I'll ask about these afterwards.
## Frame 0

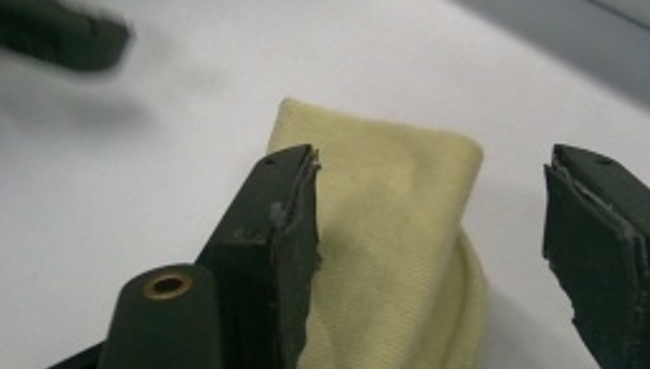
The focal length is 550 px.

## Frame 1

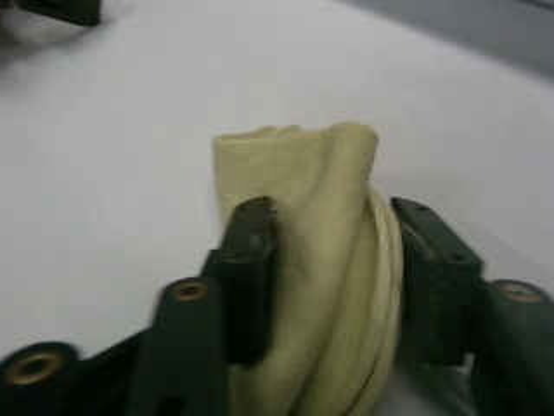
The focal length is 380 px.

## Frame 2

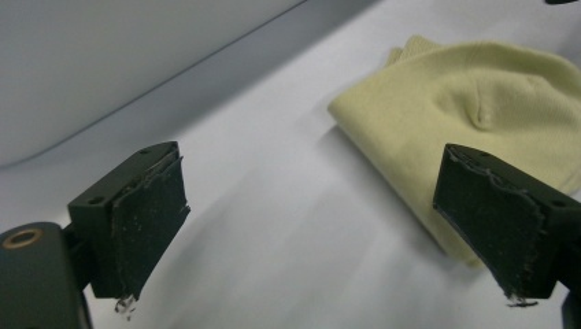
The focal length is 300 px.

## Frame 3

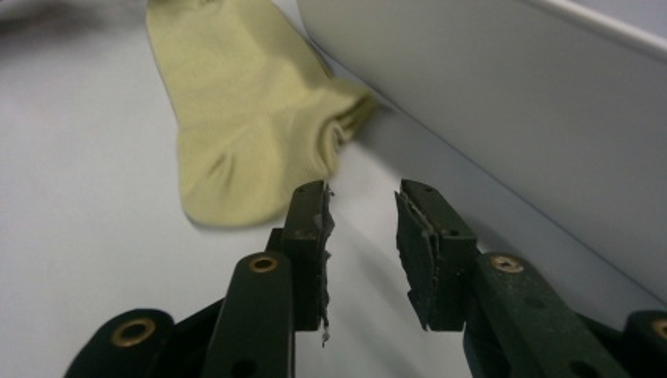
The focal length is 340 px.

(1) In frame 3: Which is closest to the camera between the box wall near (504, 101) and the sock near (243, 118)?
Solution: The box wall
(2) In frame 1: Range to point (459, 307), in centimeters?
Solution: 6.8 cm
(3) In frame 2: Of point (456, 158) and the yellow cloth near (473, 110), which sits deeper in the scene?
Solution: The yellow cloth near (473, 110)
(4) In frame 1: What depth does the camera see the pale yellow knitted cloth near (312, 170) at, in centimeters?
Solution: 10.3 cm
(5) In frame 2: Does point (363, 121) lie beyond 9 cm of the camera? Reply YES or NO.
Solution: YES
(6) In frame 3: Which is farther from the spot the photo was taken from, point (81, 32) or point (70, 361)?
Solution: Point (81, 32)
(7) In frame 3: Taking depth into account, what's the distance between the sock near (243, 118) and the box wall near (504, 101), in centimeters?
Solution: 12.0 cm
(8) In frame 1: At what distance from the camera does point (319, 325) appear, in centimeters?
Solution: 7.6 cm
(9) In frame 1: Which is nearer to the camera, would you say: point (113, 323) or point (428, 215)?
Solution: Point (428, 215)
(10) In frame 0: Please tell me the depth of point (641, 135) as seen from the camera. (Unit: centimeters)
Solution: 15.0 cm
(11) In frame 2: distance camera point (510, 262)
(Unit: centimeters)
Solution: 6.8 cm
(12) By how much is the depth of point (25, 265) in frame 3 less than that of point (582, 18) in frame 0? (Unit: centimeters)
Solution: 3.2 cm
